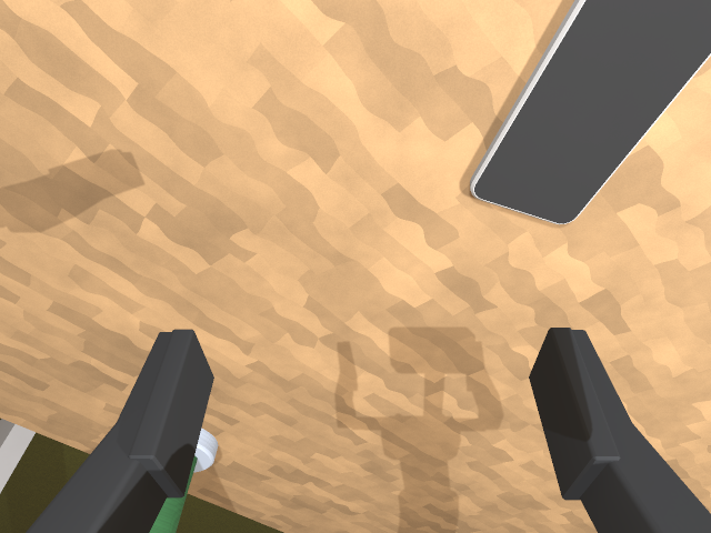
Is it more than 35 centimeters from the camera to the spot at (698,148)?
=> No
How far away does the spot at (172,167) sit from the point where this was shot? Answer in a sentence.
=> I'd say 29.9 centimeters.
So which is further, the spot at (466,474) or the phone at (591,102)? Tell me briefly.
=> The spot at (466,474).
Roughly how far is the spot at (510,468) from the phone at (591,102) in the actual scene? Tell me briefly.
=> 43.9 centimeters
